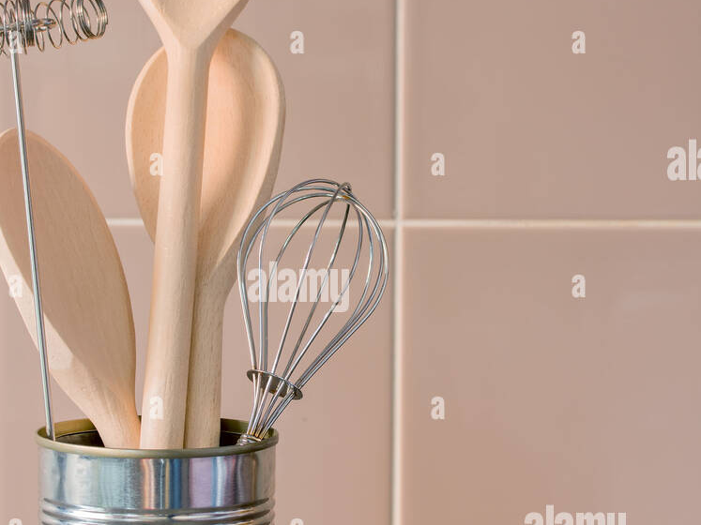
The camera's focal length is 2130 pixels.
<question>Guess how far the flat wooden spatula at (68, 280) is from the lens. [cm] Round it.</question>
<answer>~66 cm</answer>
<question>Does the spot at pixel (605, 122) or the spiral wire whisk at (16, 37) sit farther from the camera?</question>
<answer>the spot at pixel (605, 122)</answer>
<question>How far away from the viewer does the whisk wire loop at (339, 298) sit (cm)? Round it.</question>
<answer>~68 cm</answer>
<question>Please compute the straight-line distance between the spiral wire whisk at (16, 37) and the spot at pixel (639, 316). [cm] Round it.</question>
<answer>~32 cm</answer>
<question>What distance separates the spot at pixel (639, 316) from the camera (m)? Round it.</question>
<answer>~0.86 m</answer>
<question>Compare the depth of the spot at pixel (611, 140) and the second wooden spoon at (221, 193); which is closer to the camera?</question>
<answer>the second wooden spoon at (221, 193)</answer>
